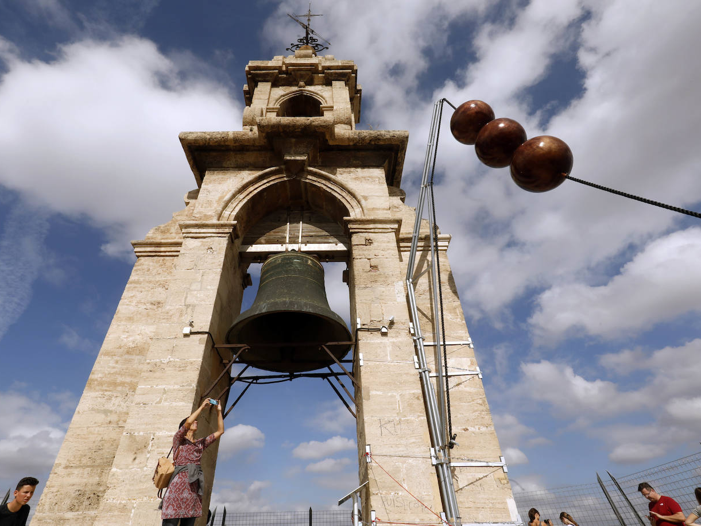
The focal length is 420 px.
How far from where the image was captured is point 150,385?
516 centimetres

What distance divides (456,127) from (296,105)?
7185 millimetres

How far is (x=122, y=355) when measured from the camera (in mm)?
6102

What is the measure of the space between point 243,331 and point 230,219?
1978 millimetres

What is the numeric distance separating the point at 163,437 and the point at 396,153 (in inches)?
242

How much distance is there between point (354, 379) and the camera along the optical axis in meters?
5.74

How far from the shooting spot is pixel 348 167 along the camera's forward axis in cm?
795

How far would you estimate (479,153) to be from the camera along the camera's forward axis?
3887mm

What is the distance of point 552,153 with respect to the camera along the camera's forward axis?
3171mm

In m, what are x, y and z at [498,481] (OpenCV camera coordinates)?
(1.69, 2.49, 4.89)

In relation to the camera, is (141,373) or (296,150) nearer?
(141,373)

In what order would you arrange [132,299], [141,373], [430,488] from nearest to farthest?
[430,488], [141,373], [132,299]

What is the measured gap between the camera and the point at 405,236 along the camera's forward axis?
7.43 metres

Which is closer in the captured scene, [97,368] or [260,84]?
[97,368]

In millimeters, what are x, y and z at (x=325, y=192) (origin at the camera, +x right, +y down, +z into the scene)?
(-452, -1285, 7691)

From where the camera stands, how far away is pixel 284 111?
10.1m

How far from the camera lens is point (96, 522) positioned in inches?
167

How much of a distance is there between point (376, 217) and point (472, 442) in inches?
143

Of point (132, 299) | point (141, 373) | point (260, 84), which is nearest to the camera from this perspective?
point (141, 373)

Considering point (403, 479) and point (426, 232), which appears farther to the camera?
point (426, 232)

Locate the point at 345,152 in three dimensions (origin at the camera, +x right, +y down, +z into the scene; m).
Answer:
(-0.09, -2.13, 8.12)

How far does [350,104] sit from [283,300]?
6.26 metres

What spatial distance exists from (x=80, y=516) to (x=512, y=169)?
598cm
